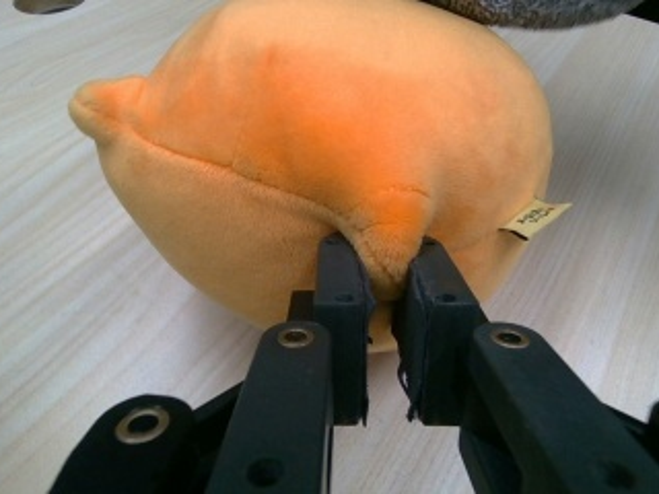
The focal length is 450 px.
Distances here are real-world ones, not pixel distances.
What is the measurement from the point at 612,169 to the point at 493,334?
0.205 metres

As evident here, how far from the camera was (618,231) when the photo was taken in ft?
0.666

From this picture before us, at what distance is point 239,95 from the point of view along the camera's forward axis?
94 mm

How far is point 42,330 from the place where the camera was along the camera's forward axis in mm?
168

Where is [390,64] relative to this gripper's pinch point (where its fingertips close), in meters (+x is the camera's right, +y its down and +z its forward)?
(0.003, -0.055, 0.002)

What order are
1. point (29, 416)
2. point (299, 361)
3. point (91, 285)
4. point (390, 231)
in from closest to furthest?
point (299, 361)
point (390, 231)
point (29, 416)
point (91, 285)

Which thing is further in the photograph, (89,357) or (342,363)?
(89,357)

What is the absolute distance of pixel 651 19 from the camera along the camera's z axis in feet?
1.120

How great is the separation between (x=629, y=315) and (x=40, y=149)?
0.930 ft

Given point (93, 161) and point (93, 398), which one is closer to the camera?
point (93, 398)

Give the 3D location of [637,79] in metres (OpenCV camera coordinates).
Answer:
(0.198, -0.108, 0.280)

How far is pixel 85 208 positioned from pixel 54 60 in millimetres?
136

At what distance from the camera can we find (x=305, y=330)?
0.072 m

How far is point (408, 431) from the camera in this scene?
149mm

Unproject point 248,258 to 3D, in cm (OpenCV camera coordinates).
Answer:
(-1.8, 0.3, 10.1)

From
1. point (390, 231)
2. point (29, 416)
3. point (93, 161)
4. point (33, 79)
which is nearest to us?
point (390, 231)

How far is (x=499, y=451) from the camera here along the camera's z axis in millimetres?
67

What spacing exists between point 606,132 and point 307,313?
241 millimetres

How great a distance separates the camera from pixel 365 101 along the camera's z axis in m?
0.096

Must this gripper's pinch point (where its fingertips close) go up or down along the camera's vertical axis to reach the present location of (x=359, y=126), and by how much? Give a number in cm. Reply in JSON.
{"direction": "up", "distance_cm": 3.2}

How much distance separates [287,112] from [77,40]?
0.262m

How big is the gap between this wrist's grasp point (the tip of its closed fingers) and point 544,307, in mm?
100

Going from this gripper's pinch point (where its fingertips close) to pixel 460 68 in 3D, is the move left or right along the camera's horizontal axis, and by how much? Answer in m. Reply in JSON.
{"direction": "right", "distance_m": 0.019}

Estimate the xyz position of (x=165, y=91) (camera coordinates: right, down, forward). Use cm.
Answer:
(-3.5, -3.4, 9.8)

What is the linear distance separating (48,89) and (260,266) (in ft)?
0.773

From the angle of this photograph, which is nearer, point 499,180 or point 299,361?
point 299,361

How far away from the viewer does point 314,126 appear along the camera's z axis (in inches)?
3.85
